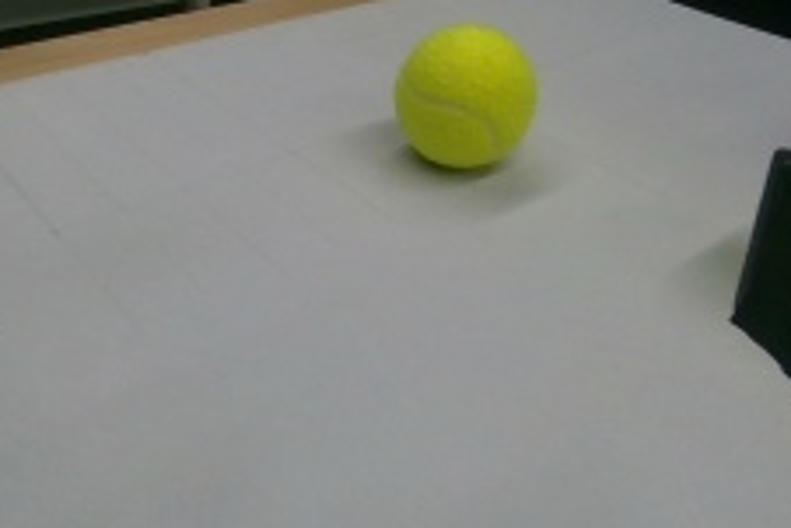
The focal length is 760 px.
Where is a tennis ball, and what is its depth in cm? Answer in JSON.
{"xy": [467, 78], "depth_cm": 33.0}
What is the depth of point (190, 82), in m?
0.439
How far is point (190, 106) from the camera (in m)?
0.410
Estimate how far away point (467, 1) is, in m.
0.585
